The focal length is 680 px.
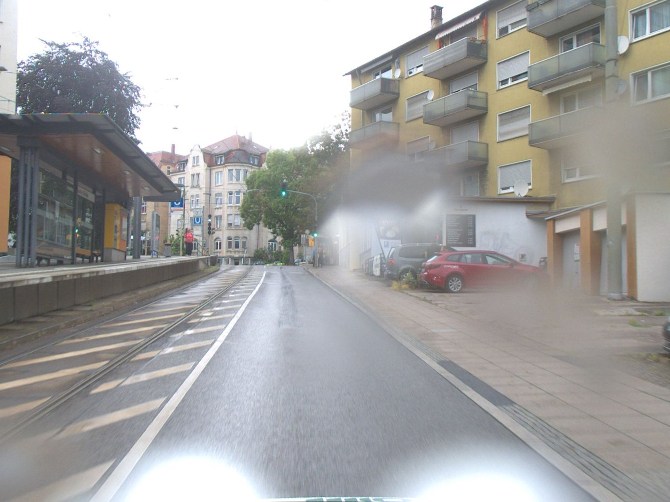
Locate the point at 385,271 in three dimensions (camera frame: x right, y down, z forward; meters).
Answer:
(2.46, 0.97, 33.07)

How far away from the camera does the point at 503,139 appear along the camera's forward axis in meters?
36.9

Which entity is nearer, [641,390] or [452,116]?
[641,390]

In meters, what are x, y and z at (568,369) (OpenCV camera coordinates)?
(2.91, 1.41, 8.48)

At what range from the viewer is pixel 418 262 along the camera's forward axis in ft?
89.7

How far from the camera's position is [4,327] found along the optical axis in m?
10.8

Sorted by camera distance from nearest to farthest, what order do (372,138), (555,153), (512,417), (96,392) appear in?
(512,417), (96,392), (555,153), (372,138)

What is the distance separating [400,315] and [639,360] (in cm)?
672

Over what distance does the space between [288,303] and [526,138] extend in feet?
71.7

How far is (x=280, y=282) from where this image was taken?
96.3ft

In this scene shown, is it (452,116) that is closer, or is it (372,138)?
(452,116)

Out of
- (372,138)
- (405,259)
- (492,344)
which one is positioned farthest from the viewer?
(372,138)

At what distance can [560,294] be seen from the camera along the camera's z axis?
22.7 m

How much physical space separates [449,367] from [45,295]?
29.8ft

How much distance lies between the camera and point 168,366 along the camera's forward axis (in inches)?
329

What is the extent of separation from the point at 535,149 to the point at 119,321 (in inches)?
1067

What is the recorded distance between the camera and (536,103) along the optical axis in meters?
35.1

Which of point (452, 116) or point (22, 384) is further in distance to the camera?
point (452, 116)

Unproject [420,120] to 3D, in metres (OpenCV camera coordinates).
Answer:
(5.42, -7.93, 43.00)

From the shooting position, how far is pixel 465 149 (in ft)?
122

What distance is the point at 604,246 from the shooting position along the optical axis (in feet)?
75.9

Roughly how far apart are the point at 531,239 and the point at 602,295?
1290 cm

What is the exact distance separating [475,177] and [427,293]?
1847cm
